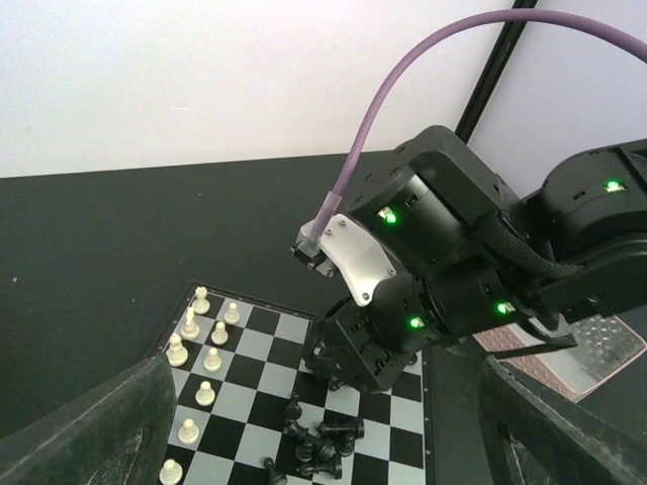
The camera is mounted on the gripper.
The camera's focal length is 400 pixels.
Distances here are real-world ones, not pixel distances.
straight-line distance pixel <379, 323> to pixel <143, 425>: 21.4 centimetres.
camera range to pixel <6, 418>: 31.5 centimetres.
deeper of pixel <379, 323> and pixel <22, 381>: Pixel <22, 381>.
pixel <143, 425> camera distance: 8.1 centimetres.
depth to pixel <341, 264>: 28.3 centimetres.
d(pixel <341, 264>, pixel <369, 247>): 3.2 centimetres.
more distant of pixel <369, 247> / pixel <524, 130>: Pixel <524, 130>.
